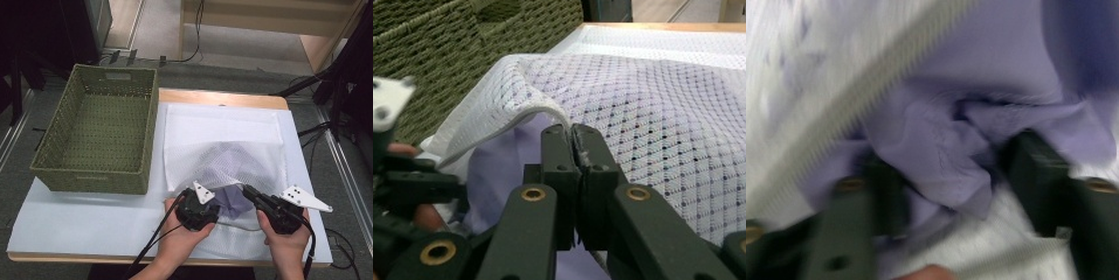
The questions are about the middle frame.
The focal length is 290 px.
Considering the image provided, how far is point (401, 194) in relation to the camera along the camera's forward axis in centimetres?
17.6

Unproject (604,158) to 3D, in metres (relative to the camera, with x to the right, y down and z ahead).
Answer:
(0.013, 0.005, 0.086)

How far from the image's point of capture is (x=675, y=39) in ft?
1.24

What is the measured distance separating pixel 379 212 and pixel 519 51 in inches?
11.73

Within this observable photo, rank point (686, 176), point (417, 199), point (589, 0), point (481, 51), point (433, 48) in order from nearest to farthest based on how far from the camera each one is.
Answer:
point (686, 176) → point (417, 199) → point (433, 48) → point (481, 51) → point (589, 0)

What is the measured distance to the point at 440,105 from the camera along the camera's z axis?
1.056ft

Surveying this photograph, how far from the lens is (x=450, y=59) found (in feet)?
1.04

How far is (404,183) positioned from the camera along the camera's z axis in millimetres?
174

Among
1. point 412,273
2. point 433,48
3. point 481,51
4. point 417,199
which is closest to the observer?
point 412,273

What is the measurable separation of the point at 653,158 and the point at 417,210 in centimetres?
15.2

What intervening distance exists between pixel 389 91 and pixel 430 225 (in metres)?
0.10

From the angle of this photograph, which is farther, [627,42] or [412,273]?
[627,42]

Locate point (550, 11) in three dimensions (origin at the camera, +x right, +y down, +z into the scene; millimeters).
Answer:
(-13, -192, 431)

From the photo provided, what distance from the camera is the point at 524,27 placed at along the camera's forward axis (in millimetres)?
396

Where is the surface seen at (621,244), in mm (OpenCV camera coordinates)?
(15, 26, 71)

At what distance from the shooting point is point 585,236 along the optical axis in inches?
3.22

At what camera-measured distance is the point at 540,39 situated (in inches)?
16.76

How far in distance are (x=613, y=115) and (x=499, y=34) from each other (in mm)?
257

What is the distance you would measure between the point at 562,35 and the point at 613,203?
433mm

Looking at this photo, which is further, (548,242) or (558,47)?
(558,47)

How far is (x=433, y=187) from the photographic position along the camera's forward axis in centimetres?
18.0

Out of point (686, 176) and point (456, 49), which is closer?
point (686, 176)

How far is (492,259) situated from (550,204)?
0.02 m
